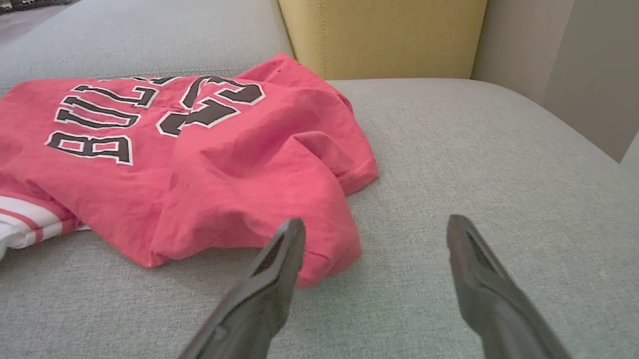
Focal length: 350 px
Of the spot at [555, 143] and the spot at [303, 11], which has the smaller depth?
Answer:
the spot at [555, 143]
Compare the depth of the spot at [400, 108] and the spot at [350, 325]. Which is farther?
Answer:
the spot at [400, 108]
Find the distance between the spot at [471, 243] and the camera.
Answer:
8.8 centimeters
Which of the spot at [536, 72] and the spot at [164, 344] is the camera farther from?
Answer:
the spot at [536, 72]
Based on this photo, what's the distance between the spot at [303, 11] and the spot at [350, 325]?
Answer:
55.2 centimeters
